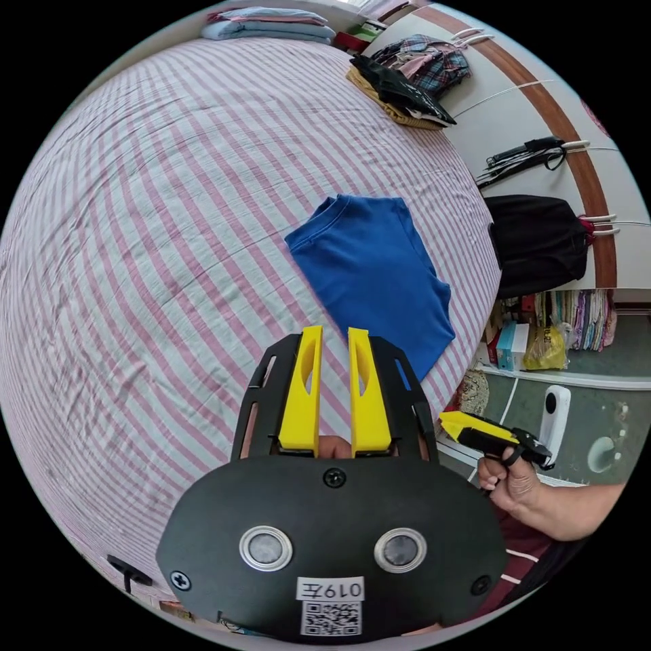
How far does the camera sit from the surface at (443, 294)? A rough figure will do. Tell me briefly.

Roughly 38 centimetres from the viewpoint.

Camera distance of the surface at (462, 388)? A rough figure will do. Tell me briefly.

116 centimetres or so.

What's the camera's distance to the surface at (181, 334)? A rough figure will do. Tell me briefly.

Somewhere near 21 centimetres.

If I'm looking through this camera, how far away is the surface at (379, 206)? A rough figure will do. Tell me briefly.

31 centimetres or so.

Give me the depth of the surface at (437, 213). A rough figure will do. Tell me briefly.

Approximately 42 centimetres.

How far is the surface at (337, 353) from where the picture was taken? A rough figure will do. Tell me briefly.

It's 30 centimetres away.

